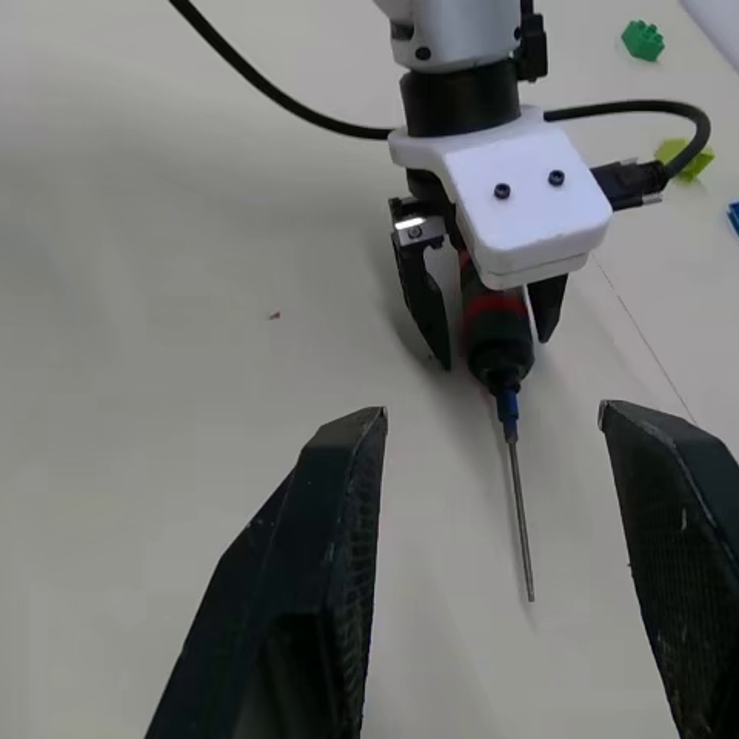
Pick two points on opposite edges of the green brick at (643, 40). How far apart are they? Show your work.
Real span ≈ 4.2 cm
Edge pixels: (624, 30), (663, 50)
Span in pixels = √((663 − 624)² + (50 − 30)²) = 44 px
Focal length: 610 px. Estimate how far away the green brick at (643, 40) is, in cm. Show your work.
Distance from the camera = focal length × real span ÷ span in pixels = 610 × 4.2 ÷ 44 = 58.2 cm
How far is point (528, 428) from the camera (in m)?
0.31
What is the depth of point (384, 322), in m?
0.31
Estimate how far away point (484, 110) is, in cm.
23.1
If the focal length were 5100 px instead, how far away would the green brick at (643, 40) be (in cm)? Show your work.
Distance from the camera = focal length × real span ÷ span in pixels = 5100 × 4.2 ÷ 44 = 486.8 cm
